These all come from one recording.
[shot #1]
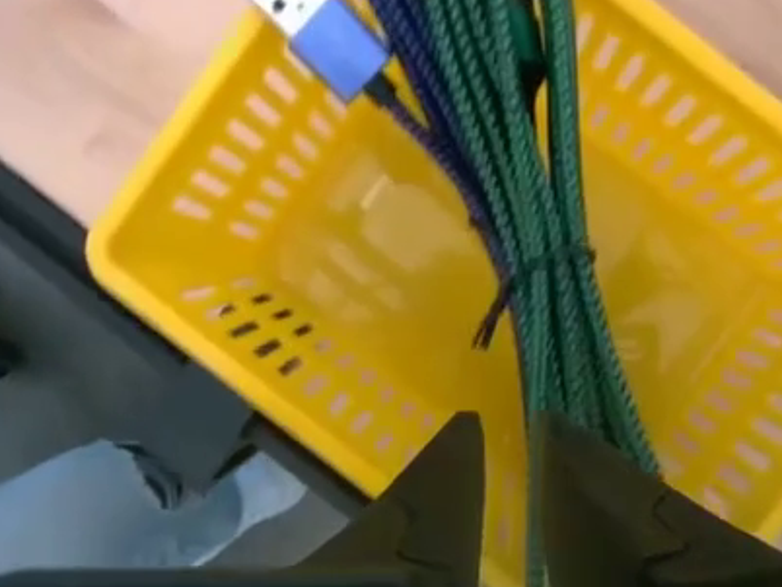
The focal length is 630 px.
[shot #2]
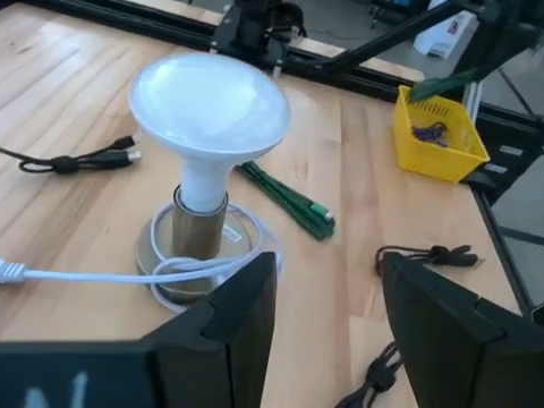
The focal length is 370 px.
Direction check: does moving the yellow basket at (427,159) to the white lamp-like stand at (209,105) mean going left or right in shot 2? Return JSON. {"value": "left"}
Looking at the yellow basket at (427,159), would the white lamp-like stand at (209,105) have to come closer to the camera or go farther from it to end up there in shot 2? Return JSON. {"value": "farther"}
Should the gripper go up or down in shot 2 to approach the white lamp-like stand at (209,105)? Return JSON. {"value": "up"}
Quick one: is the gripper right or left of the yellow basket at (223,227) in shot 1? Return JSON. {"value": "right"}
